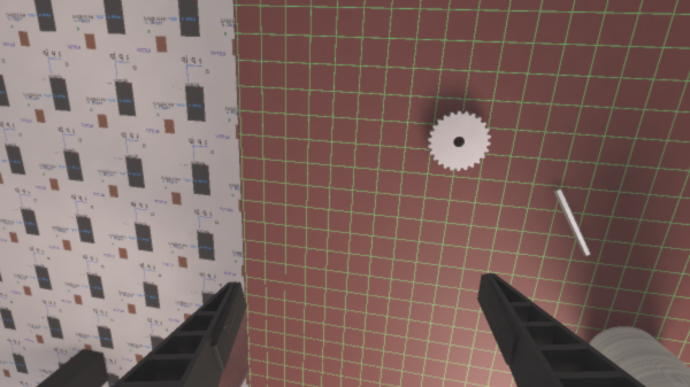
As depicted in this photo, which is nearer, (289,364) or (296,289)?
(296,289)

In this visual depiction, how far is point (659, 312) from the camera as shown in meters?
0.272

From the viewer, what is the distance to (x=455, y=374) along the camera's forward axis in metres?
0.321

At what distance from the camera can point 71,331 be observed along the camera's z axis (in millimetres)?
1304

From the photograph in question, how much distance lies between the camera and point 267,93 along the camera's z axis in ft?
0.900

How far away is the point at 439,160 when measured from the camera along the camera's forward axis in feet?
0.841

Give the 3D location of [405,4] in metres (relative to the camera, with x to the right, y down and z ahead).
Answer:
(0.041, -0.130, 0.239)

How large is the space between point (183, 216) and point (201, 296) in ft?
0.928

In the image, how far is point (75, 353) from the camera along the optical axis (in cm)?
133.6

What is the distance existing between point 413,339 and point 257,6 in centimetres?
30.5

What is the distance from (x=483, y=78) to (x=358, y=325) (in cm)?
23.4

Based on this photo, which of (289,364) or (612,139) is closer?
(612,139)

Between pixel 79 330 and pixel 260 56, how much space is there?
1.511m

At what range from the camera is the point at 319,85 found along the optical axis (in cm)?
26.6

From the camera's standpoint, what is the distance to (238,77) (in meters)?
0.274

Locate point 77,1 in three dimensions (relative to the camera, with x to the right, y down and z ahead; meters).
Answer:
(-0.715, -0.514, 0.926)

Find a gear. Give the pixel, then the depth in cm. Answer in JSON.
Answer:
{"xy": [468, 145], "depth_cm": 25.0}

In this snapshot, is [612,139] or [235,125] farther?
[235,125]
